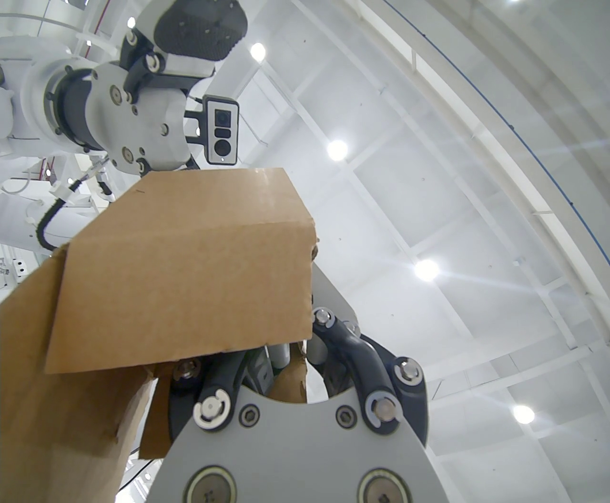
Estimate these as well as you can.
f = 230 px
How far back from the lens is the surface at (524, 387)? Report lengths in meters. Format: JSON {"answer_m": 3.22}
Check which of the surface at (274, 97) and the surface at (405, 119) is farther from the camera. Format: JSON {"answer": "surface at (274, 97)"}
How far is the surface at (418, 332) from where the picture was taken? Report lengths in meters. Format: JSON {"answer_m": 4.58}
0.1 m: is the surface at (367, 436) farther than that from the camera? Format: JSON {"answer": false}
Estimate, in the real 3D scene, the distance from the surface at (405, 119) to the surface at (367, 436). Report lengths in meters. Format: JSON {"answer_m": 5.32}
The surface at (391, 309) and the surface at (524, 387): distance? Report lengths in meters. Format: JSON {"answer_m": 2.39}
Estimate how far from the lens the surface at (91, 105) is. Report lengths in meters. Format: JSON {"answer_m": 0.15}
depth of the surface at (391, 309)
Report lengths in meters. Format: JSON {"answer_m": 4.80}
